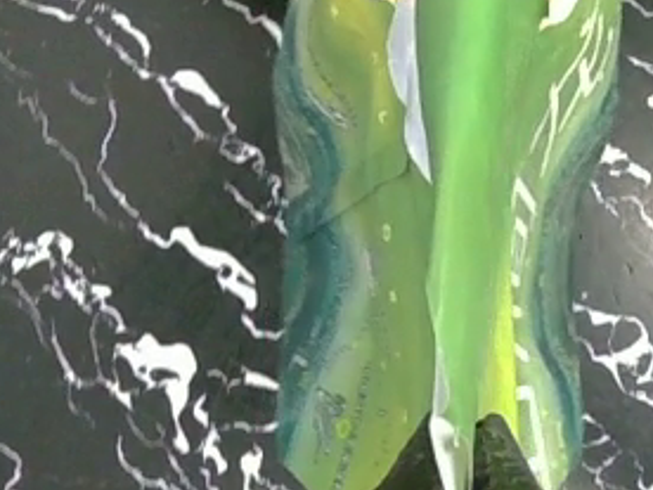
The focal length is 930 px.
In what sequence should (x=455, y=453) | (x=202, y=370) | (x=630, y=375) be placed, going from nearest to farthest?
(x=455, y=453) < (x=630, y=375) < (x=202, y=370)

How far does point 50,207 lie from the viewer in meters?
0.464

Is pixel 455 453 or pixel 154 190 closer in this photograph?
pixel 455 453

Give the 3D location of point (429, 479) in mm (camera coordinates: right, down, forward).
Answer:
(12, 28, 107)

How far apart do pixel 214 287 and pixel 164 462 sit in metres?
0.085

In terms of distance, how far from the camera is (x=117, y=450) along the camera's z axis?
447 millimetres

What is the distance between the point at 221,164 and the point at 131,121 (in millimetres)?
48

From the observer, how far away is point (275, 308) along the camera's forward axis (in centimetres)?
43.4

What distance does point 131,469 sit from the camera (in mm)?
445

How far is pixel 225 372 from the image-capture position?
43.8 cm

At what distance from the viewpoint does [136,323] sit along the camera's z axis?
0.450 m

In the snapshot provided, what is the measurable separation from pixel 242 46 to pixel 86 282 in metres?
0.133

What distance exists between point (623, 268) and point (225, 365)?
18.8 cm

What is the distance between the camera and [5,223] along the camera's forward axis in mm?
469

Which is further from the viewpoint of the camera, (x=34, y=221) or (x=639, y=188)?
(x=34, y=221)

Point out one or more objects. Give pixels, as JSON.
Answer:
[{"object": "green bag", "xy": [427, 209]}]

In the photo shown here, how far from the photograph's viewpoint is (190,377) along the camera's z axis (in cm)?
44.1

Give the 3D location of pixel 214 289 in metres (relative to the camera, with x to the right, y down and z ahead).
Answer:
(-0.051, 0.021, 0.442)
